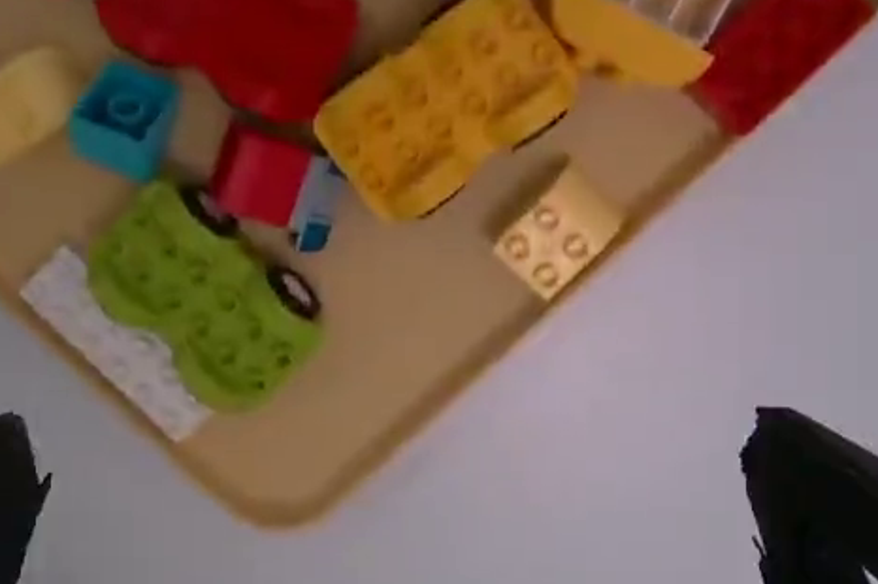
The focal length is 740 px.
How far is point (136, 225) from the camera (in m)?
0.297
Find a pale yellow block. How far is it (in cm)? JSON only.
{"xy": [558, 232], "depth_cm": 29.2}
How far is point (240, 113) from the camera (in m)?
0.307
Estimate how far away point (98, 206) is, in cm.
31.7
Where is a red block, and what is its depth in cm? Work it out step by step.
Location: (784, 40)
Edges: (740, 7), (808, 78)
Apparent size = √((808 - 740)² + (78 - 7)²) = 98 px
Real size ≈ 3.8 cm
Depth = focal length × real size / apparent size = 740 × 3.8 / 98 = 28.7 cm
